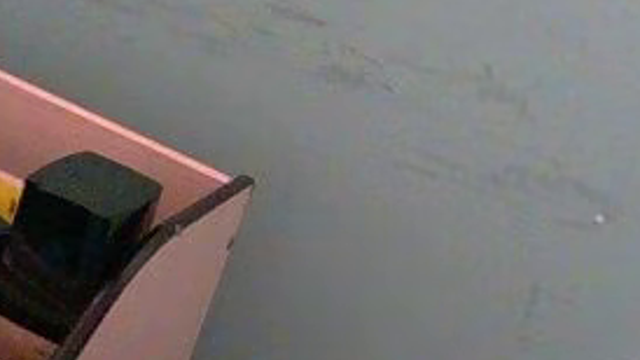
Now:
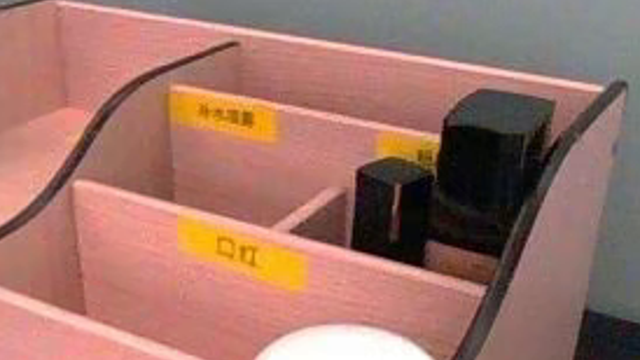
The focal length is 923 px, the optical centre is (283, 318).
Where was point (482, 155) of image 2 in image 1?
[66, 230]
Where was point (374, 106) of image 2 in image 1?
out of view
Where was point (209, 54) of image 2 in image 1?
out of view
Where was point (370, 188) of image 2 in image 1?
out of view
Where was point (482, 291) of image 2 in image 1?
out of view
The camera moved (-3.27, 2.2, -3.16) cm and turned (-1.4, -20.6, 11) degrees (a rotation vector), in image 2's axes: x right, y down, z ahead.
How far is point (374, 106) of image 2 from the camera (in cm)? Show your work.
Same point in image 1: out of view, so can't triangulate
Depth by eye ≈ 38.2 cm
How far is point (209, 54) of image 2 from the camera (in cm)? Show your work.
Same point in image 1: out of view, so can't triangulate
Depth by eye ≈ 38.5 cm
